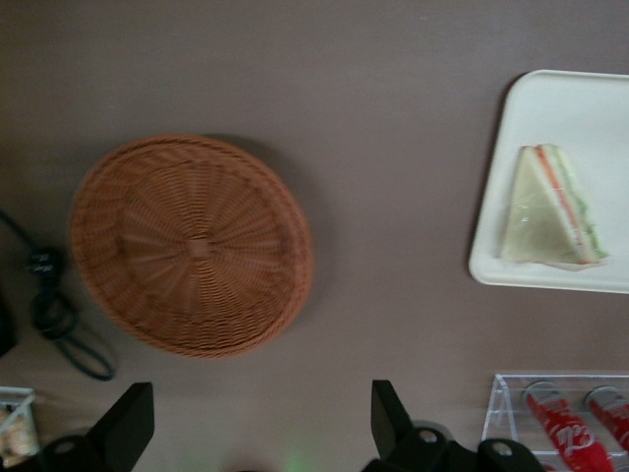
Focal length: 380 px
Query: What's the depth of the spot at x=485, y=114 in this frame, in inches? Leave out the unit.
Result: 17.3
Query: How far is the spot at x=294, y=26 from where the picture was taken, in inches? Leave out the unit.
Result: 16.3
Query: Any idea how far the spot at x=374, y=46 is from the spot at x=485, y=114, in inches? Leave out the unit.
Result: 5.9
